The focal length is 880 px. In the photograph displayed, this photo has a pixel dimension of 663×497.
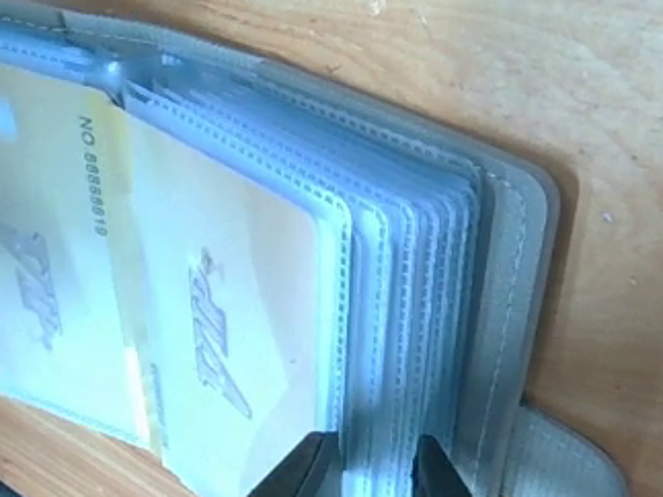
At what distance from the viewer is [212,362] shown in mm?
169

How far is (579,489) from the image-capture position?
0.137 metres

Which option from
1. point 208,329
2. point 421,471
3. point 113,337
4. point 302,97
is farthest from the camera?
point 113,337

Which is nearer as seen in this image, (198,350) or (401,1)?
(401,1)

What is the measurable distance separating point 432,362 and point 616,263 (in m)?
0.033

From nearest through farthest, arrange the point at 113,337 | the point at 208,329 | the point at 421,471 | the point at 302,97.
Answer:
the point at 421,471
the point at 302,97
the point at 208,329
the point at 113,337

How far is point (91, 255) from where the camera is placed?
18.1cm

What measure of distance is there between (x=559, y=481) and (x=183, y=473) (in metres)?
0.093

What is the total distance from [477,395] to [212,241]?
51 millimetres

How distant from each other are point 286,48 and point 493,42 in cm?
4.1

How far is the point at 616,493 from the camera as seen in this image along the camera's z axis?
131 mm

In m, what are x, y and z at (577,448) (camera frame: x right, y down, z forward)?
(0.039, 0.031, 0.134)

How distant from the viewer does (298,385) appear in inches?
5.80

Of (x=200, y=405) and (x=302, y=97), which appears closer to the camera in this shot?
(x=302, y=97)

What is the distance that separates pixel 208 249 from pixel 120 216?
2.6 centimetres

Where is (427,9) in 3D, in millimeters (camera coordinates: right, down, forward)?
(14, -33, 125)

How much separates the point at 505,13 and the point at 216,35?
60 millimetres

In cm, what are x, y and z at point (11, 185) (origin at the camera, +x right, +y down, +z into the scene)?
(-6.3, -1.2, 18.3)

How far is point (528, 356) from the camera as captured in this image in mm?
133

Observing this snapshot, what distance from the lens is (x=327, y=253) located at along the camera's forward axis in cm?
12.8

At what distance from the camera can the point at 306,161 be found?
0.132 metres

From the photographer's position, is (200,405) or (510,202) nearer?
(510,202)

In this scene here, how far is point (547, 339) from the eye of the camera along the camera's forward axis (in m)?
0.132
